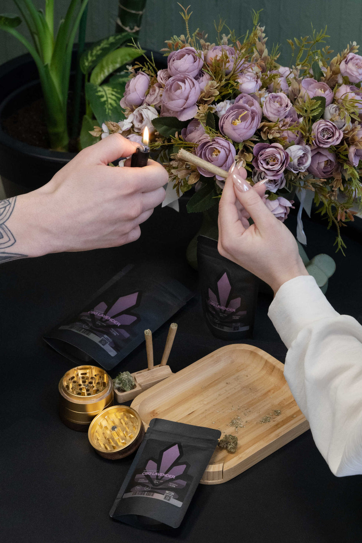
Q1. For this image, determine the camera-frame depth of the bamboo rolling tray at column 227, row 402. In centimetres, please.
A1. 87.5 centimetres

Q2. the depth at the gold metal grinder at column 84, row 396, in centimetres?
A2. 82.6 centimetres

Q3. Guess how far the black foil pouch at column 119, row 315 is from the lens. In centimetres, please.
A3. 95.5 centimetres

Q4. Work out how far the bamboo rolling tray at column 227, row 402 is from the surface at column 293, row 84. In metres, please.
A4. 0.388 metres

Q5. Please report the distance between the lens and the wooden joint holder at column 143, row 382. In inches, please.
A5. 34.9 inches

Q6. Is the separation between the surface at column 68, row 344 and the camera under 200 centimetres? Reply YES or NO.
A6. YES

